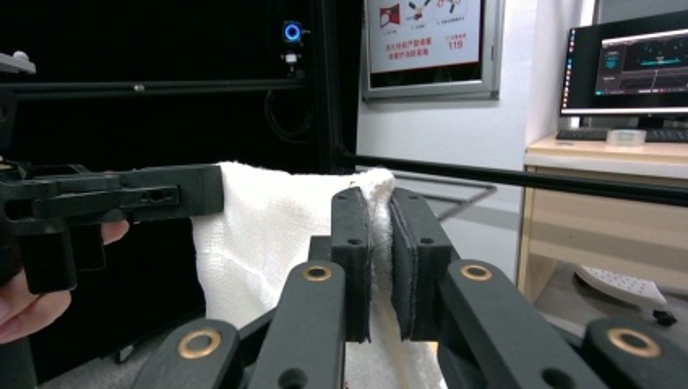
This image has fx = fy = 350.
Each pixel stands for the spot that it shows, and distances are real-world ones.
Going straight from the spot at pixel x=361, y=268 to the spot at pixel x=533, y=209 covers 1.4 metres.
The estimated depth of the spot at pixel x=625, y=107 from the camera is 1.4 metres.
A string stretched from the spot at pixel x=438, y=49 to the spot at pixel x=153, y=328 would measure 1.6 metres.
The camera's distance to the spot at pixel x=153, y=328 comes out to 1.4 metres.
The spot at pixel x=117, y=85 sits 1.0 metres from the camera.
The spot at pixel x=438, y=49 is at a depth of 1.4 metres.
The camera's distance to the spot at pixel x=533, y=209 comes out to 1.3 metres.
